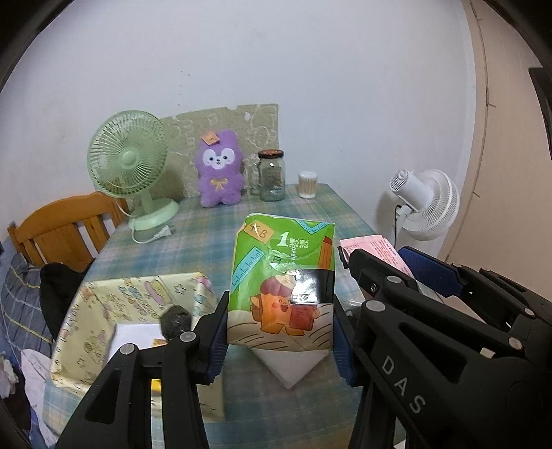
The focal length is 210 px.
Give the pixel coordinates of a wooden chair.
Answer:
(65, 228)

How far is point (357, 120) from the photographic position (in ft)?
2.04

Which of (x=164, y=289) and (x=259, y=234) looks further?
(x=164, y=289)

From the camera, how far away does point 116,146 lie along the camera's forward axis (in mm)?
340

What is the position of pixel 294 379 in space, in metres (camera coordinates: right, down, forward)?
(0.020, 0.165, 0.216)

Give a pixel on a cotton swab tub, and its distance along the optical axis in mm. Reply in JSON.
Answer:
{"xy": [307, 185], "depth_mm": 602}

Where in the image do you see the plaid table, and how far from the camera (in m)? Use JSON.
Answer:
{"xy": [193, 242], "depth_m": 0.455}

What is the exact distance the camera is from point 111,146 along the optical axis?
1.090 feet

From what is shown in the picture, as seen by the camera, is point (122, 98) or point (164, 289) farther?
point (122, 98)

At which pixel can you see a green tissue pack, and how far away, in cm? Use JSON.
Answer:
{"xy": [285, 276], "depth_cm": 10.3}

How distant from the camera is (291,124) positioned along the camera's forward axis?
0.60m

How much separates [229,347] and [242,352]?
0.064 feet

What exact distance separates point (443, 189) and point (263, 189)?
0.63 m

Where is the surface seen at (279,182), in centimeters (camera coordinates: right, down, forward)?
(0.4, -16.9, 58.8)

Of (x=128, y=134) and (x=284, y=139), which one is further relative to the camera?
(x=284, y=139)

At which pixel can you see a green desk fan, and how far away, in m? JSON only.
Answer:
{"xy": [132, 166], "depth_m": 0.382}

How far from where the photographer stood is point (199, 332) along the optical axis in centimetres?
7.9

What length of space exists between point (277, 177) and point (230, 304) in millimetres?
525

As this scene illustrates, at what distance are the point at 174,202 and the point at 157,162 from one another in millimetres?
184

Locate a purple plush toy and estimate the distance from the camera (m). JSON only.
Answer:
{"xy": [218, 169], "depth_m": 0.548}

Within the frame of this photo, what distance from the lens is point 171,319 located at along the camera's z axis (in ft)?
0.69

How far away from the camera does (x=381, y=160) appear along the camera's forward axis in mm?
728

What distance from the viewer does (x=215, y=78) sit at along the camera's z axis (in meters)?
0.47
